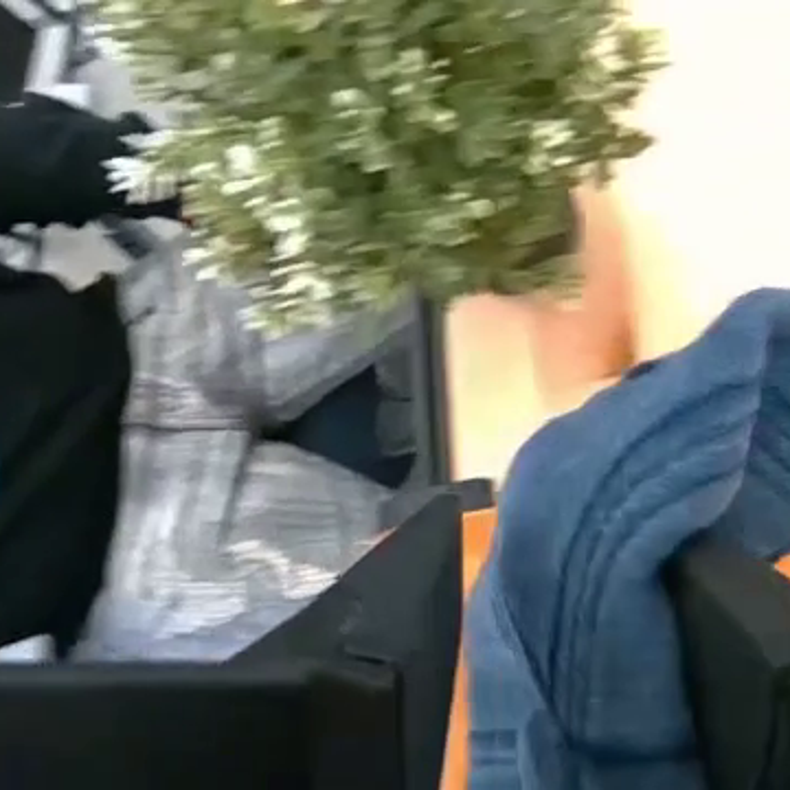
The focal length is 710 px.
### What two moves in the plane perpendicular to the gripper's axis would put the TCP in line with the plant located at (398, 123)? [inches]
Move 1 in to the left and 2 in up.

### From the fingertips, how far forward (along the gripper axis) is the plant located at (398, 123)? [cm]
Looks like 11 cm.

